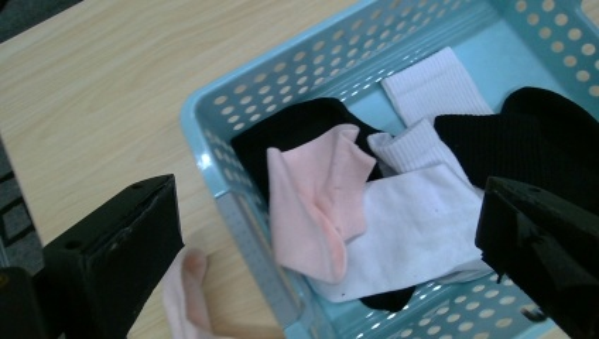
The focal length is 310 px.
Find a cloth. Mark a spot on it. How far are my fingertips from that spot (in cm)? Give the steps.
Where the fingertips would meet: at (325, 190), depth ≈ 11.4 cm
Cloth: at (431, 89), depth ≈ 26.0 cm
Forward = object depth − fingertip depth = 26.0 − 11.4 = 14.6 cm
Right of the fingertips ≈ 10.3 cm
Down from the fingertips ≈ -7.6 cm
Total distance = √(forward² + right² + down²) = √(14.6² + 10.3² + (-7.6)²) = 19.4 cm
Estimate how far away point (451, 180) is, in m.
0.21
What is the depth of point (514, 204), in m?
0.07
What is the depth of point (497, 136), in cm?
21.9
